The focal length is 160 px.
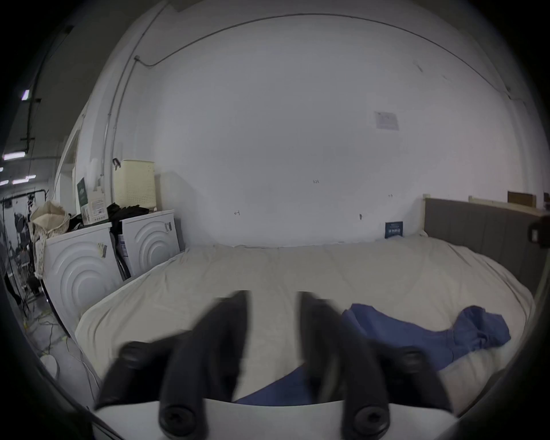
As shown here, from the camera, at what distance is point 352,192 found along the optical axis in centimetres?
112.4

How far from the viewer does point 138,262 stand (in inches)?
33.62

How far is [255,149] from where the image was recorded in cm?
119.6

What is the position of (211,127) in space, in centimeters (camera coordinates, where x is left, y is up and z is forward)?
(56.6, 83.2, 122.5)

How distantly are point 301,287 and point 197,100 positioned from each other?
1789 millimetres

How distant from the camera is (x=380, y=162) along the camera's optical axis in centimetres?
104.6

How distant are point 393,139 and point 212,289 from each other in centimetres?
158.7

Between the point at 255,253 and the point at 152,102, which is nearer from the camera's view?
the point at 255,253

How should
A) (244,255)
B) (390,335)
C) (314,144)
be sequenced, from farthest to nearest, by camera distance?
(314,144) → (244,255) → (390,335)

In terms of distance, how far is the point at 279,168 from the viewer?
1190 millimetres

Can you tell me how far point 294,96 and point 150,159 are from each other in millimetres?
1627

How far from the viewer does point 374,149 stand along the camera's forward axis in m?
1.036

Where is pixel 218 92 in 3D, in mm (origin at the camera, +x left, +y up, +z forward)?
(532, 1201, 1156)

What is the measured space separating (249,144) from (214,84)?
0.825 m

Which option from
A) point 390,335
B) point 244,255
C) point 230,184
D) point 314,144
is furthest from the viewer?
point 230,184

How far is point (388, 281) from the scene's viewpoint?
0.527m

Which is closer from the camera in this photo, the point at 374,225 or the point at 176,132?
the point at 374,225

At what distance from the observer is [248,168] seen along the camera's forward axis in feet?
4.033

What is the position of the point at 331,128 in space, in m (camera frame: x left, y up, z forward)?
(-0.429, 0.702, 1.071)

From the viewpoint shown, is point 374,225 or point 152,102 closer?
point 374,225

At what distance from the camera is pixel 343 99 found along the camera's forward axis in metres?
1.006

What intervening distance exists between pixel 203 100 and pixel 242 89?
1.345 ft

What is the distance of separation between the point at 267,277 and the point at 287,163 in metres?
0.840
